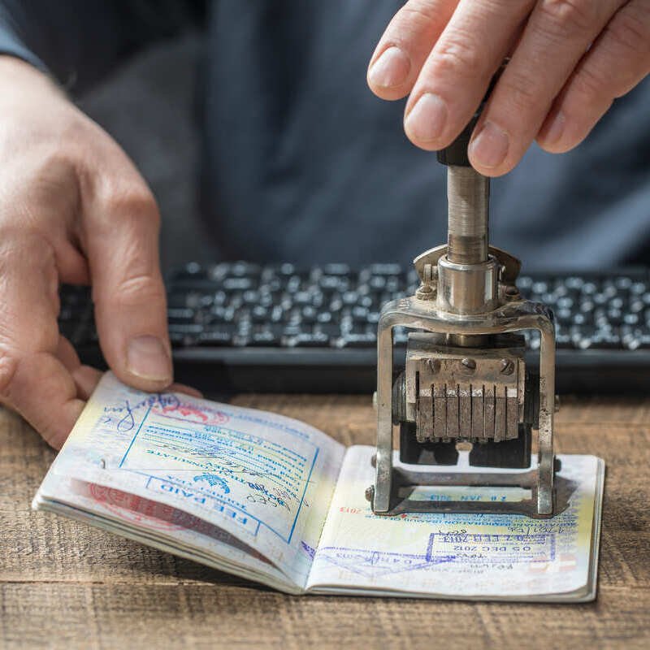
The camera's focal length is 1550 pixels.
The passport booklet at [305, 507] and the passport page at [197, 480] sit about 4 centimetres from each other.
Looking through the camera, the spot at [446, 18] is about 46 centimetres away.
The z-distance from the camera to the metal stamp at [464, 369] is 47 centimetres.
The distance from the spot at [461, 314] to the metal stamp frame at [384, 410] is 4 centimetres.
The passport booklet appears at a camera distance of 49 centimetres.
